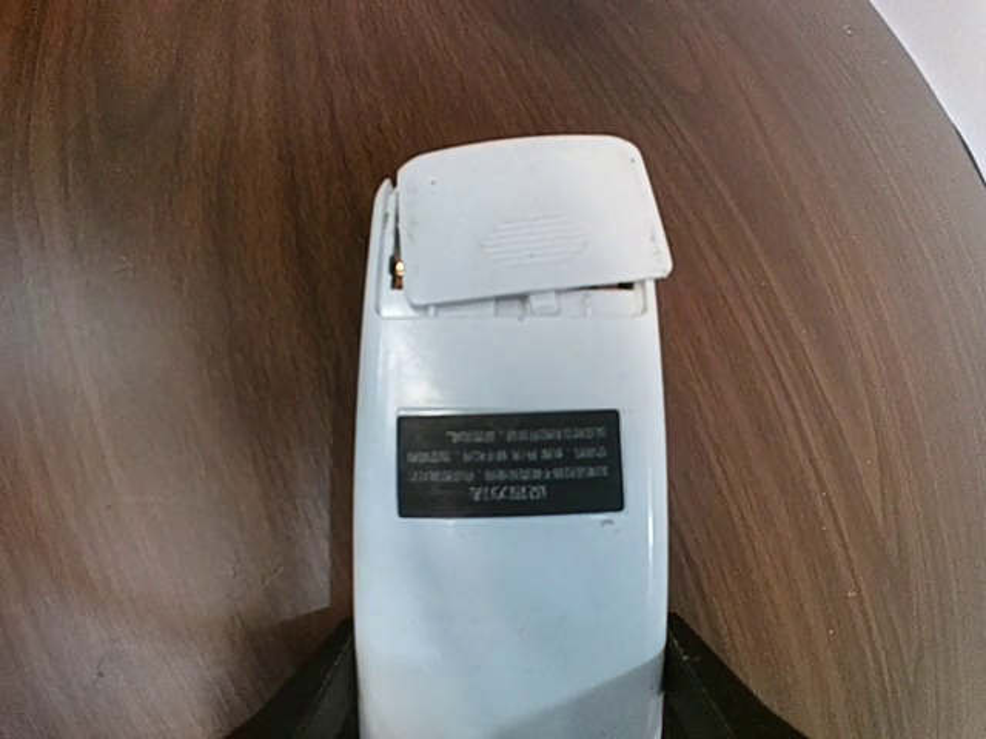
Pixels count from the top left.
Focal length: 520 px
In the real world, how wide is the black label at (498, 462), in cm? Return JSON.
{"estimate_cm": 1.6}

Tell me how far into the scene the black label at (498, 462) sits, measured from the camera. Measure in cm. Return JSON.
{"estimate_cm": 8.2}

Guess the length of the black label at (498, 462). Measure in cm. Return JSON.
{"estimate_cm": 3.6}

